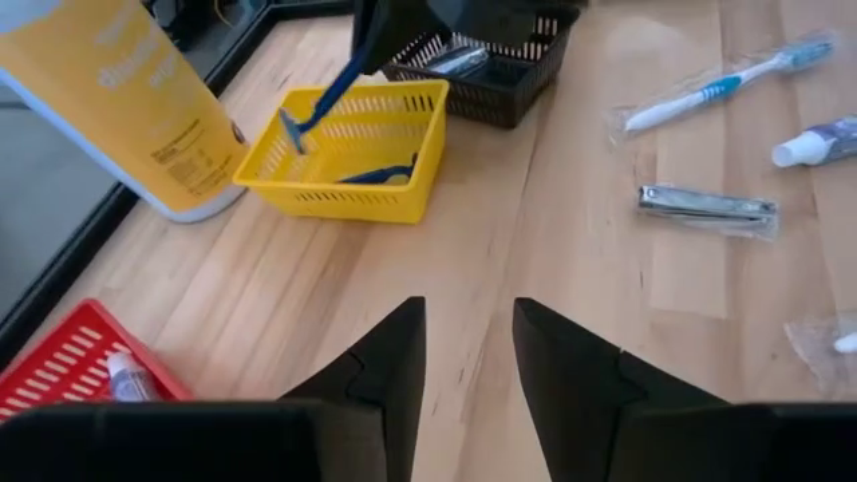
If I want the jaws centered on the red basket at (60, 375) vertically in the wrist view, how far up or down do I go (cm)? 13.0 cm down
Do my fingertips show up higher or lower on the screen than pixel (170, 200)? lower
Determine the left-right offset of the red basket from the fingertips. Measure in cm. 26.7 cm left
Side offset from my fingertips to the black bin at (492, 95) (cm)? 3.6 cm right
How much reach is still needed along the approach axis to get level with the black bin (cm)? roughly 26.1 cm
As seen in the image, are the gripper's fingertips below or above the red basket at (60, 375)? above
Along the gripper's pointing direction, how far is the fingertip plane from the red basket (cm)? roughly 15.0 cm
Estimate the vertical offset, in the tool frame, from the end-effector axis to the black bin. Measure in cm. 5.0 cm up
